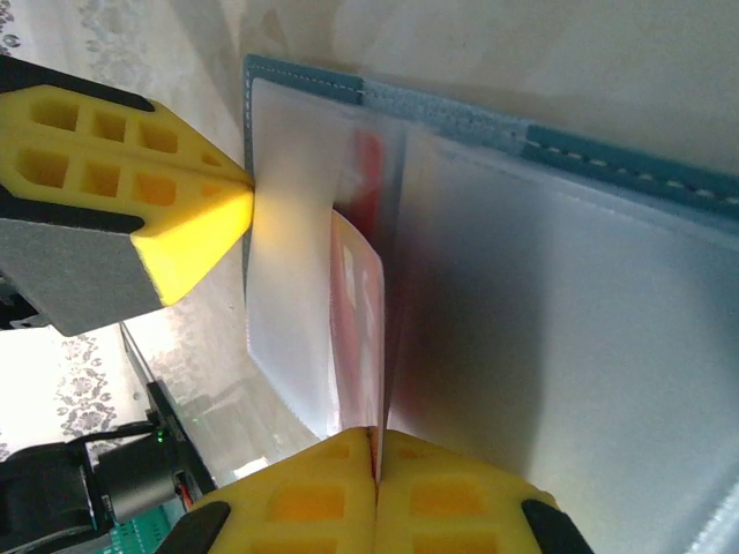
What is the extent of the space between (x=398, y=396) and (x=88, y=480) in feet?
1.217

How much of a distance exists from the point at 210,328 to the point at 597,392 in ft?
0.703

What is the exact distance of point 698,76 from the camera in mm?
50

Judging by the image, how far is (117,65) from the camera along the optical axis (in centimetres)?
28.6

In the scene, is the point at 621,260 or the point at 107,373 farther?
the point at 107,373

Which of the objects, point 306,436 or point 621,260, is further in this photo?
point 306,436

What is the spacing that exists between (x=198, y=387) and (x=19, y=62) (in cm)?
23.5

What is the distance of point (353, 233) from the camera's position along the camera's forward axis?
0.094m

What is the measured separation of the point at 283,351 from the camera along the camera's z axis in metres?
0.153

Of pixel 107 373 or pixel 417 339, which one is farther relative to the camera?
pixel 107 373

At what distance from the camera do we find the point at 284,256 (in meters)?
0.134

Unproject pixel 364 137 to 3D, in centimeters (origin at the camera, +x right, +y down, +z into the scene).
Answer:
(-0.1, -3.1, 9.6)

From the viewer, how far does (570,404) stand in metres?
0.072

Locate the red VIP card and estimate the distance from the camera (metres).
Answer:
(360,313), 0.095 metres

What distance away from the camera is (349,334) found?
0.104 meters

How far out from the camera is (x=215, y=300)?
225mm

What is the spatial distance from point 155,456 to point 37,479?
83mm

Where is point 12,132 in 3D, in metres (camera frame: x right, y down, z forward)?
(-0.083, -0.035, 0.105)
